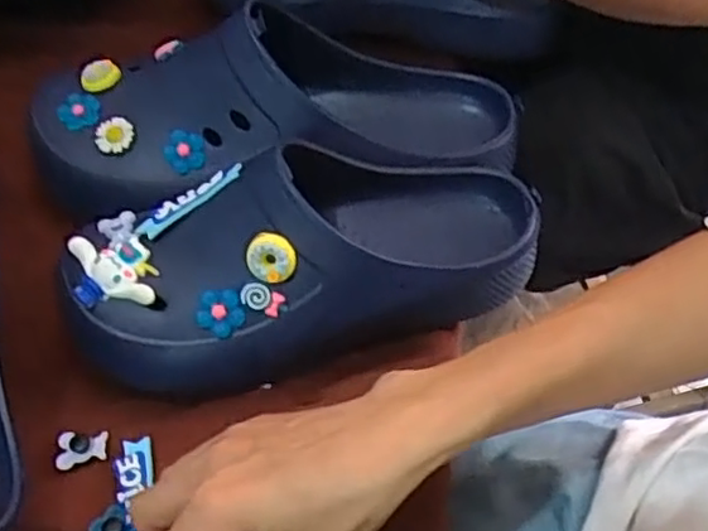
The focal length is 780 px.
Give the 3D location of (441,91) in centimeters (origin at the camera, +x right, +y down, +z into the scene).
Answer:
(5.9, -11.6, 53.2)

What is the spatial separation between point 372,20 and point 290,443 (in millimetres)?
390

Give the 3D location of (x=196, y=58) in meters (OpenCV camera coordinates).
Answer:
(-0.094, -0.124, 0.487)

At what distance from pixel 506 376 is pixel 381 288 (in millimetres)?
102

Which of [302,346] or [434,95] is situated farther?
[434,95]

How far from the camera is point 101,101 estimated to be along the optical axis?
0.504 m

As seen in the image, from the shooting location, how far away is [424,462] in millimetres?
312

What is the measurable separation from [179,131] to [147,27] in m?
0.236

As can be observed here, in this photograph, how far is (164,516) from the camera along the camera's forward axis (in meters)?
0.336

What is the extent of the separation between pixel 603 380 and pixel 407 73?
26.4 centimetres

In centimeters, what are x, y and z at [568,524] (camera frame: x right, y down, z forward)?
(12.8, 15.5, 45.3)

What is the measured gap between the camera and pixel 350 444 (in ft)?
1.027

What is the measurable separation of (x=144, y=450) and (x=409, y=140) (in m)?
0.271

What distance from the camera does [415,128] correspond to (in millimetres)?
540

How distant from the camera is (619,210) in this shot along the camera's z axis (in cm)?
57.2

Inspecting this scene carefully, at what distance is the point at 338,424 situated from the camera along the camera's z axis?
0.321 m

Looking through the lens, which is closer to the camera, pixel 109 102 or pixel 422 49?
pixel 109 102

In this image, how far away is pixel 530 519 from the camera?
465mm

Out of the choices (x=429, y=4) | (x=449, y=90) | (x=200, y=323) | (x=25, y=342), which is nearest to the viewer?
(x=200, y=323)

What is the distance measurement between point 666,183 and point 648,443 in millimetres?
194

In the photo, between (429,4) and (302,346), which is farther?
(429,4)

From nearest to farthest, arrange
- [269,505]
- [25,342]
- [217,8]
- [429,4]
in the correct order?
1. [269,505]
2. [25,342]
3. [429,4]
4. [217,8]

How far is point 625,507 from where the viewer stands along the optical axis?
1.438 feet
